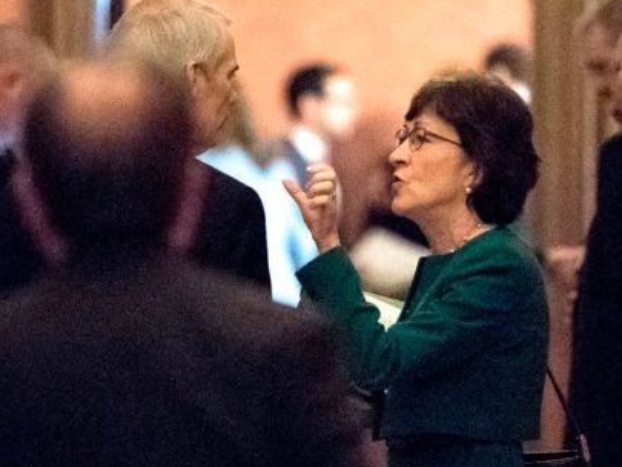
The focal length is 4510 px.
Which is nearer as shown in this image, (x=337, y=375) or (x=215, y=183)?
(x=337, y=375)

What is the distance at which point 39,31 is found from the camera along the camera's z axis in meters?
19.3

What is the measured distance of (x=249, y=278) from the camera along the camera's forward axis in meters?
7.56

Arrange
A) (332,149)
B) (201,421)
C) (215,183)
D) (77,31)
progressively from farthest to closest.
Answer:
(332,149)
(77,31)
(215,183)
(201,421)

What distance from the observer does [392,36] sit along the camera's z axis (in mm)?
28810

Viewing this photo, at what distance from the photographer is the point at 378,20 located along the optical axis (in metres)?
28.9

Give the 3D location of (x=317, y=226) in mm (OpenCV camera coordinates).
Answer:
(11, -12, 8078)

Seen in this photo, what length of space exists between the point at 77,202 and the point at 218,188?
93.6 inches

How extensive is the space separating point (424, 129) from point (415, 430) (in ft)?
2.27

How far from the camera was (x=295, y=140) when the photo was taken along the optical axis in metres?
23.7

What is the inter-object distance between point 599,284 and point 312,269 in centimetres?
333

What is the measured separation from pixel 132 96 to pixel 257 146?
12646mm

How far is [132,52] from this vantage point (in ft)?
17.9

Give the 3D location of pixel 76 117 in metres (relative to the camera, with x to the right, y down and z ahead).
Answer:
(-0.27, -0.13, 5.22)

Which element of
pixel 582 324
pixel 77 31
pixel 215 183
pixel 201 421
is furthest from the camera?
pixel 77 31

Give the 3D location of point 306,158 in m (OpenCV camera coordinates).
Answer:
(-0.02, -0.38, 22.87)

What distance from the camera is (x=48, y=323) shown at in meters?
5.19

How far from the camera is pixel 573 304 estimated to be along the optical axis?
12302 mm

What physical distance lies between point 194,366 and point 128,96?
0.34 meters

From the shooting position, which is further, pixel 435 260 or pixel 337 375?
pixel 435 260

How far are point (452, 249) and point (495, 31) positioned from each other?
1990 cm

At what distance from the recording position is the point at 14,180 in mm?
5970

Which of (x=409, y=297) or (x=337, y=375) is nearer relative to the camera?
(x=337, y=375)
